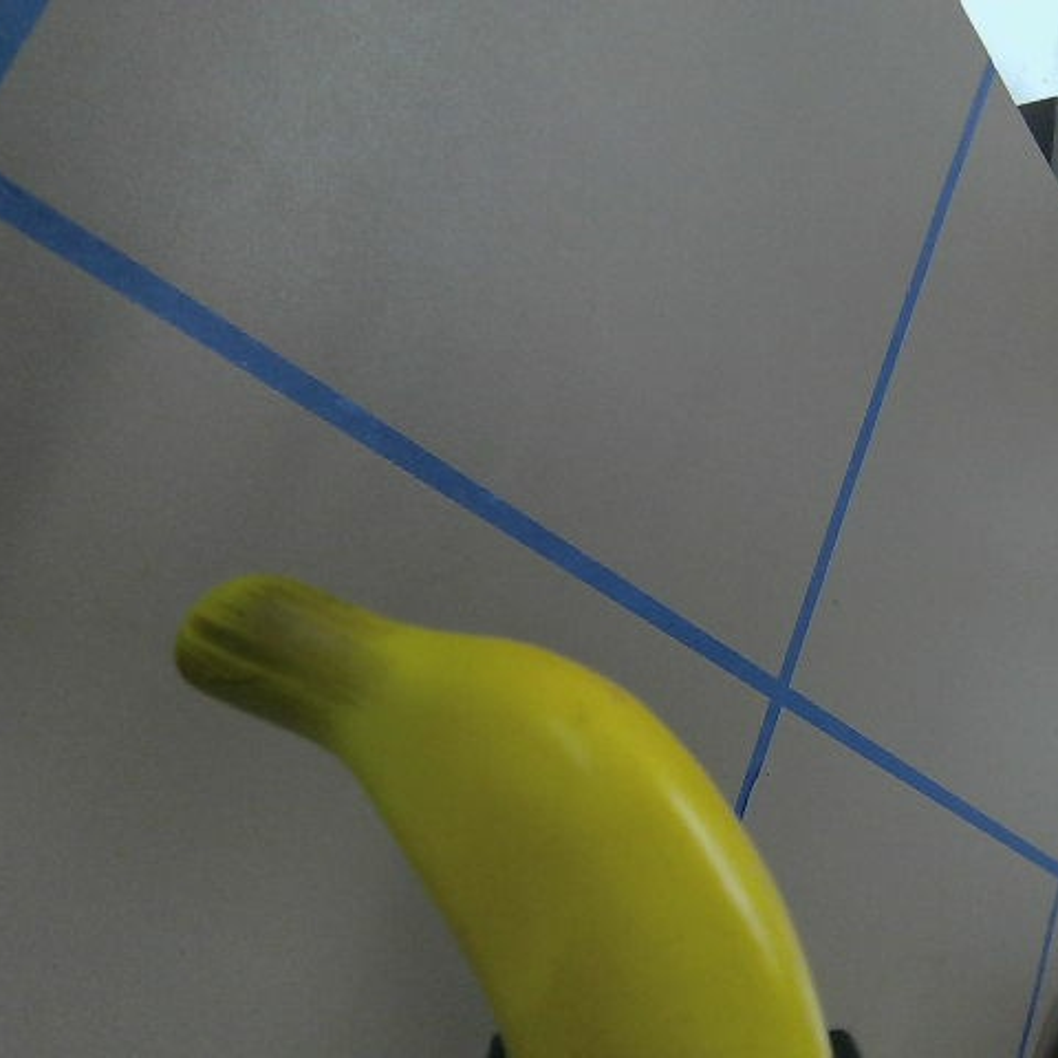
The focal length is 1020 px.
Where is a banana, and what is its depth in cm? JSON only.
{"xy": [611, 904], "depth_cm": 12.6}
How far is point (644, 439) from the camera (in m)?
0.42
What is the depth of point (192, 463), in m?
0.30
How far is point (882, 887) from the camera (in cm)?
58.0
